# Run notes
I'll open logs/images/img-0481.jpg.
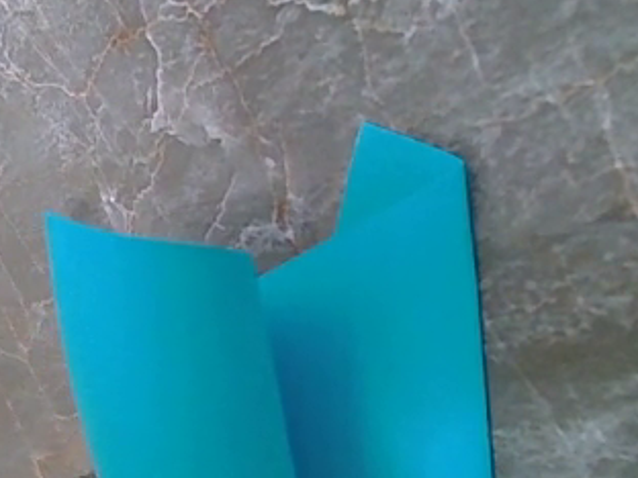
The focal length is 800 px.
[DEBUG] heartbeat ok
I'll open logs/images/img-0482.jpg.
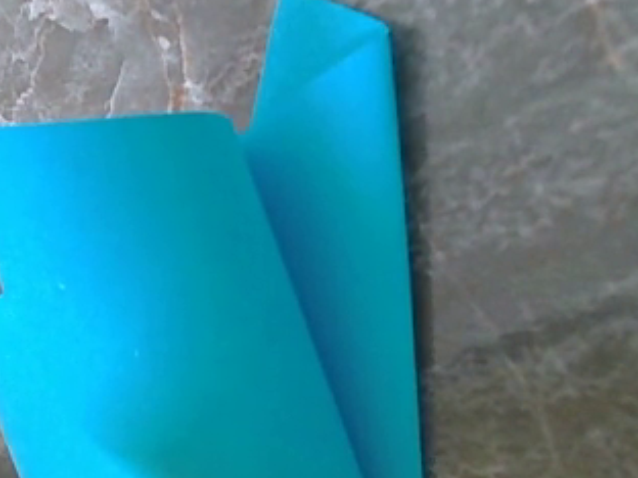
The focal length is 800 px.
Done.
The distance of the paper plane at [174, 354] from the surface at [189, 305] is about 0.5 centimetres.
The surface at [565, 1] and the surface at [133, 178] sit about 3.5 centimetres from each other.
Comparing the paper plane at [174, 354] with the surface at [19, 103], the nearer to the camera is the paper plane at [174, 354].
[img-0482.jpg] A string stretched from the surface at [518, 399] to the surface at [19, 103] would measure 6.6 centimetres.
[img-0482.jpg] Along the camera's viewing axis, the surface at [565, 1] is 5.7 centimetres out.
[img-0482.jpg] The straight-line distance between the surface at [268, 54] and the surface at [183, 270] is 2.0 centimetres.
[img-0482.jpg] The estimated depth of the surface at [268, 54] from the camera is 7.1 centimetres.
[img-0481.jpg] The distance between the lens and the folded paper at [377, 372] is 8.8 centimetres.
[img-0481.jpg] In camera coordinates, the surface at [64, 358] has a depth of 13.6 centimetres.
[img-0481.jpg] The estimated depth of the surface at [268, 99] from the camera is 9.5 centimetres.
